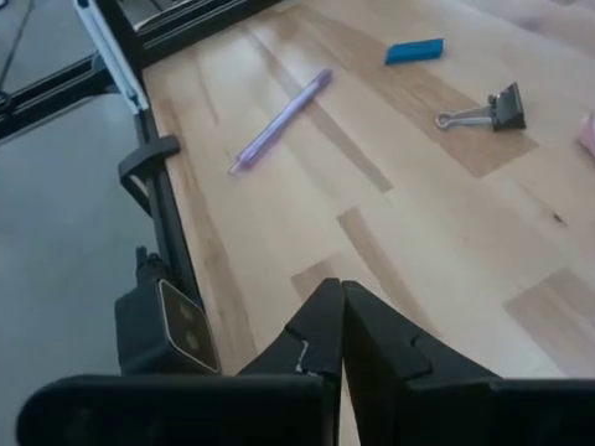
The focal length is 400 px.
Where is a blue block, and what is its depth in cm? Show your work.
Position in the image: (423, 50)
Edges: (387, 55), (442, 47)
Span in the image = √((442 - 387)² + (55 - 47)²) = 56 px
True span ≈ 4.6 cm
Distance from the camera = focal length · true span / span in the image = 400 · 4.6 / 56 = 32.9 cm
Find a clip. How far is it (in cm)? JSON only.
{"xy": [501, 115], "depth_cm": 26.5}
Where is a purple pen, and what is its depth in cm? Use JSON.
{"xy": [247, 159], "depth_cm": 32.0}
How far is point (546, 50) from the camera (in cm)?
30.6
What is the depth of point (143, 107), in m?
0.435
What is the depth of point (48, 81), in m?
0.512
